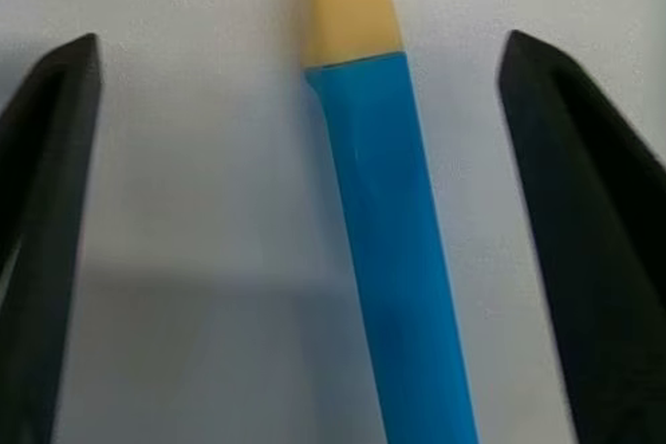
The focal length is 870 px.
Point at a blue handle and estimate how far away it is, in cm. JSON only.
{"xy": [366, 95], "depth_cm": 12.0}
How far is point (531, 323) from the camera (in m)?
0.138
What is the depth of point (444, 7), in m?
0.133
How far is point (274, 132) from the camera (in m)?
0.129
